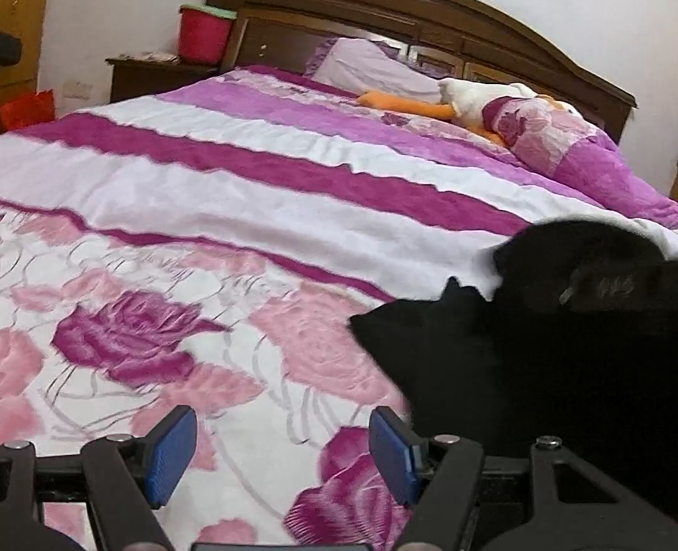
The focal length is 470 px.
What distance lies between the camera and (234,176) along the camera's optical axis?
1.720ft

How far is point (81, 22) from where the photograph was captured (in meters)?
1.89

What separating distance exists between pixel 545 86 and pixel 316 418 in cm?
224.5

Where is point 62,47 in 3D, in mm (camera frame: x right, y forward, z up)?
(-1417, 1946, 1258)

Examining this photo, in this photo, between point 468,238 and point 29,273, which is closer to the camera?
point 29,273

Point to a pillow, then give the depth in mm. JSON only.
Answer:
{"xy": [359, 60], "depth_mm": 1795}

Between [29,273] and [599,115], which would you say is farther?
[599,115]

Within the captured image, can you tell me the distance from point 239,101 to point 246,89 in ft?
0.72

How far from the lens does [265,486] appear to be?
18.1 centimetres

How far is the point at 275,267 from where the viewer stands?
0.35 meters

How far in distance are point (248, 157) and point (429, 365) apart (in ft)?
1.54

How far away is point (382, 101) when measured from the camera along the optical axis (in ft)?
4.92

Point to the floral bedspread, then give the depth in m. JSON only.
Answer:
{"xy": [35, 303], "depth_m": 0.239}

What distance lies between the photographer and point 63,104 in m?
2.09

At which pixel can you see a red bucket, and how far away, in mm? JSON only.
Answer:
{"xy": [205, 32], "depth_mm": 1746}

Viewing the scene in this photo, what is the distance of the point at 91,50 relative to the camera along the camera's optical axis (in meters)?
1.97

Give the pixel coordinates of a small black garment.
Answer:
(534, 366)

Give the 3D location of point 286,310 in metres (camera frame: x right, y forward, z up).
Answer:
(-0.034, 0.308, -0.023)

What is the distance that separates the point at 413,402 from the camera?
0.25 meters

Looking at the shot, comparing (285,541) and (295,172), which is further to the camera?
(295,172)
